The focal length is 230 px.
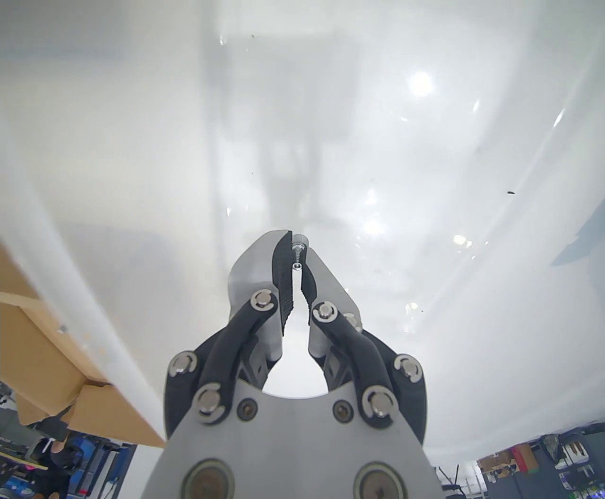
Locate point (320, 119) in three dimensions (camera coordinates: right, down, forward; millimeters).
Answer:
(13, -66, 111)

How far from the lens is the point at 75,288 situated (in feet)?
0.655

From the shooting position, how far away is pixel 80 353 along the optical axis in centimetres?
27.9

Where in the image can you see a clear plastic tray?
(401,141)

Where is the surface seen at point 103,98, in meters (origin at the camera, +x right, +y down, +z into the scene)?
(-0.099, -0.080, 0.108)

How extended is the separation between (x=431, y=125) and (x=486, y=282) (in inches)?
5.23

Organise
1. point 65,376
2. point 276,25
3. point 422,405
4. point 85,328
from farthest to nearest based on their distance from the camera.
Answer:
point 65,376
point 85,328
point 276,25
point 422,405

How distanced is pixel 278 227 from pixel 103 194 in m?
0.117

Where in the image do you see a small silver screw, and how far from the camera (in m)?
(298, 257), 0.133 m

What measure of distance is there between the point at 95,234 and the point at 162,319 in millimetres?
100

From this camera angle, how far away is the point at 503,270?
0.528ft

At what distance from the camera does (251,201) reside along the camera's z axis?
13.9 centimetres

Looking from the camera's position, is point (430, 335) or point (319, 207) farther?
point (430, 335)

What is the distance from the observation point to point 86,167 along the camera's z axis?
0.131 metres

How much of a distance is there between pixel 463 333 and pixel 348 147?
8.43 inches

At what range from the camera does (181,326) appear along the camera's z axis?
22.4 cm

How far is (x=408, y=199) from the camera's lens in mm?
134

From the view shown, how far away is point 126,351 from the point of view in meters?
0.263

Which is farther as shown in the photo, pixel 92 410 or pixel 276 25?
pixel 92 410
